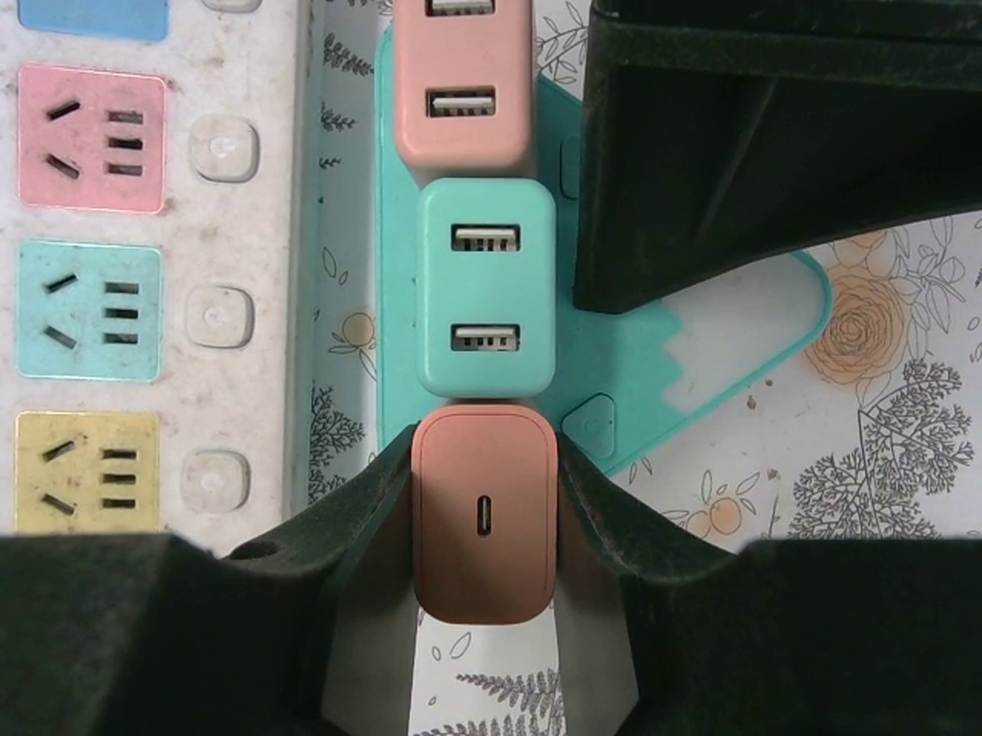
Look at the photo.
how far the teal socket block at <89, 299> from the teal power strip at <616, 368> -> 13.2 cm
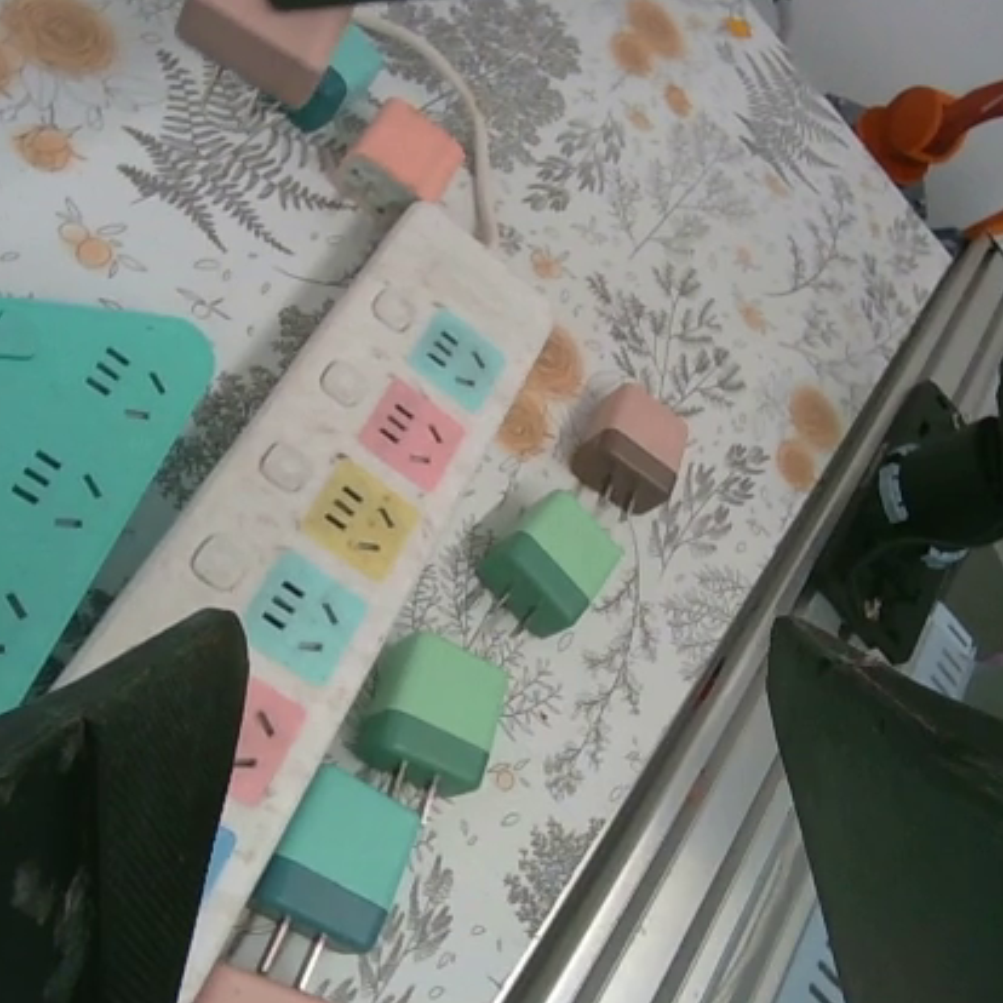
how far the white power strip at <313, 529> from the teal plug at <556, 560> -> 10.0 cm
